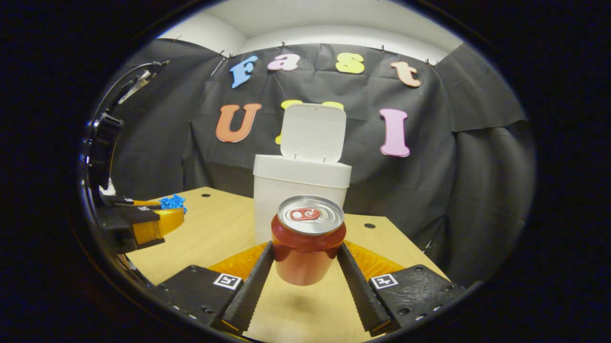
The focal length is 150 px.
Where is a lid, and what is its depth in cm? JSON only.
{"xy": [312, 122], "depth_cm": 44.0}
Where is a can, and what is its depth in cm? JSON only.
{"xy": [308, 226], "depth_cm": 9.9}
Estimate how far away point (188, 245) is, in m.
0.282
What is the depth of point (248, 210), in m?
0.646
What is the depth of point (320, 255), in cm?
10.0
